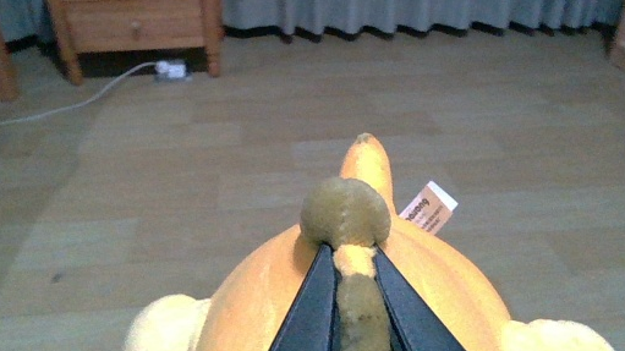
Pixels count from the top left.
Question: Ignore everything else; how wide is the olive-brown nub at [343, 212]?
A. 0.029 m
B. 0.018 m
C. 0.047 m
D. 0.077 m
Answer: B

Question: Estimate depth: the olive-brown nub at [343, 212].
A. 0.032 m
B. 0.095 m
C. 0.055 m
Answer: B

